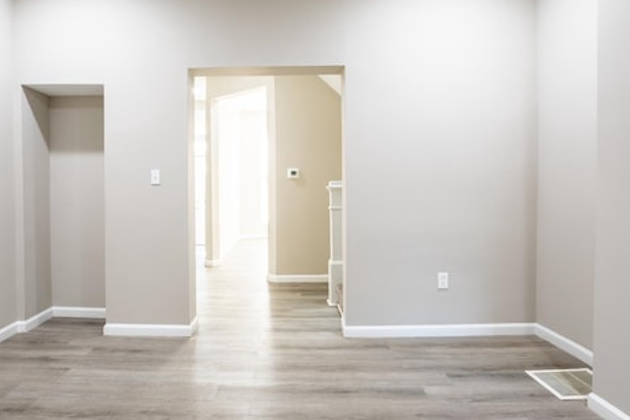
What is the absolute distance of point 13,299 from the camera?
298 cm

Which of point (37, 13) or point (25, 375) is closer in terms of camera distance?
point (25, 375)

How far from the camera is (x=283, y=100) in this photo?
4690 millimetres

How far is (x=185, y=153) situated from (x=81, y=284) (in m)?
1.55

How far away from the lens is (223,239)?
6.26 meters

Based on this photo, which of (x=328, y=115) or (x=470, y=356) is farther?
(x=328, y=115)

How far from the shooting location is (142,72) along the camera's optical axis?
9.50 feet

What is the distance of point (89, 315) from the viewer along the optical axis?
3.37 m

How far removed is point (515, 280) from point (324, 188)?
2.28m

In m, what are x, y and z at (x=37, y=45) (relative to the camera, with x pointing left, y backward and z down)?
(2.14, -2.85, -1.27)

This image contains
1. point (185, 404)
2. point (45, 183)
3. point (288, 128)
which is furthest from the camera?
point (288, 128)

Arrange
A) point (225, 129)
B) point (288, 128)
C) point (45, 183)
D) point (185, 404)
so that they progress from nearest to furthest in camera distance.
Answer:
1. point (185, 404)
2. point (45, 183)
3. point (288, 128)
4. point (225, 129)

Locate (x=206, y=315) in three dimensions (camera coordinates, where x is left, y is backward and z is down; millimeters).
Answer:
(972, -3543, 923)

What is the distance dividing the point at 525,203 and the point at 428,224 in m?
0.74

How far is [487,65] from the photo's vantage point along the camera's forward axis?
121 inches

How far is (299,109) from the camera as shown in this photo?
471cm

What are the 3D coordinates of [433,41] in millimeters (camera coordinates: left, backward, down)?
(-876, -3029, -1270)

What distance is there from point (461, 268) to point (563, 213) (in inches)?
30.4

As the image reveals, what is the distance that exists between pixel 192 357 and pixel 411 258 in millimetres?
1722

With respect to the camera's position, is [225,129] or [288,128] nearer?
[288,128]

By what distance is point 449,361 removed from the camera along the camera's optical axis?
2.76 metres

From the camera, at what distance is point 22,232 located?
9.76 feet

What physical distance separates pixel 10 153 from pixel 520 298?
160 inches
